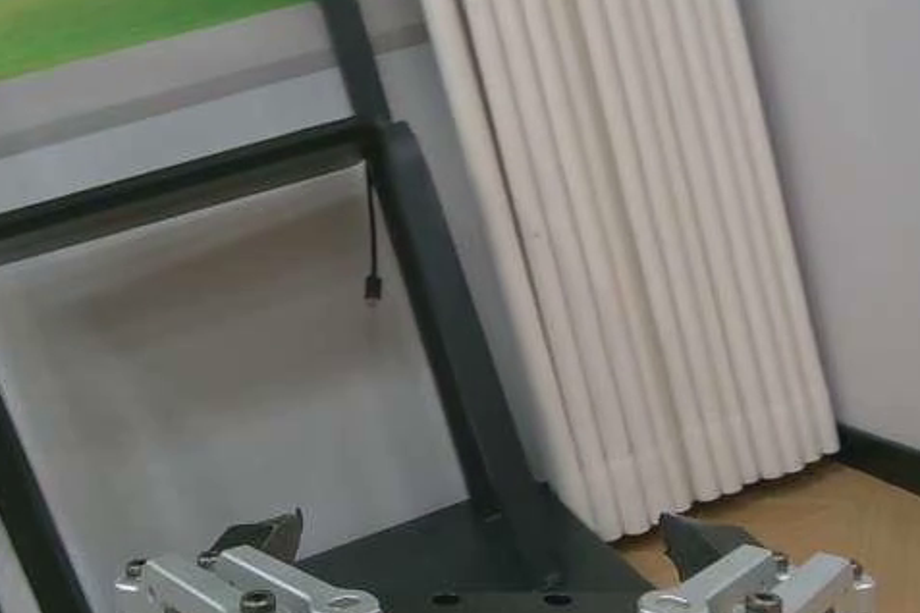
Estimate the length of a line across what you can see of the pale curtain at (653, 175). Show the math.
Actual size ~ 37.1 cm
Edges: (484, 219), (770, 146)
Size in pixels = sqrt((770 - 484)**2 + (219 - 146)**2) = 295 px
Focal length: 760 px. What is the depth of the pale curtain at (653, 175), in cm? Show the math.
Depth = focal length * actual size / size in pixels = 760 * 37.1 / 295 = 95.6 cm
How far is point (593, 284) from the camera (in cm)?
91.3
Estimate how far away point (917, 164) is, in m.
0.77
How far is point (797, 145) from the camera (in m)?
0.92
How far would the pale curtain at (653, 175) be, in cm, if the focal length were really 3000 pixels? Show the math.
Depth = focal length * actual size / size in pixels = 3000 * 37.1 / 295 = 377.3 cm
